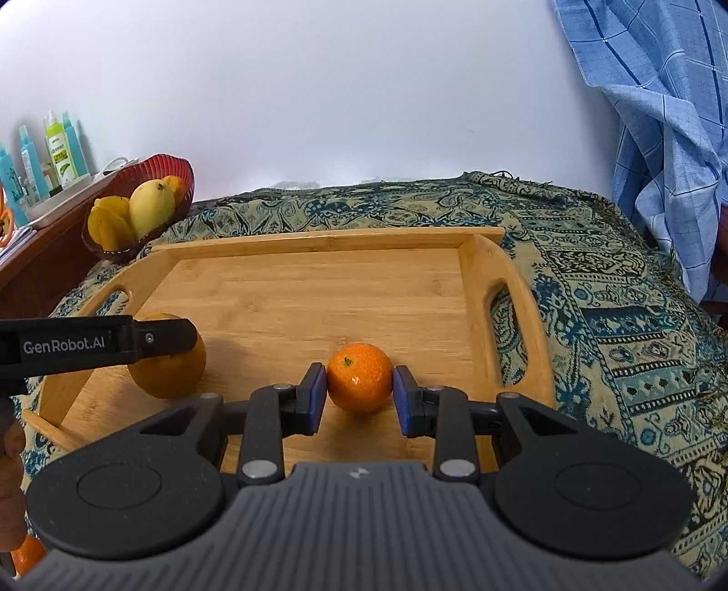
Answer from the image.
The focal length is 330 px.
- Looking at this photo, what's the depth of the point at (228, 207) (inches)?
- 16in, roughly.
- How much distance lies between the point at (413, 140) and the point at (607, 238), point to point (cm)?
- 37cm or so.
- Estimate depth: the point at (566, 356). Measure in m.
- The point at (566, 356) sits about 0.19m away.
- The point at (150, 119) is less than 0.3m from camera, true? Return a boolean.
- False
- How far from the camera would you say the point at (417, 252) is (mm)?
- Its depth is about 297mm.
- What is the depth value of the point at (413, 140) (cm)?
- I'd estimate 56cm.
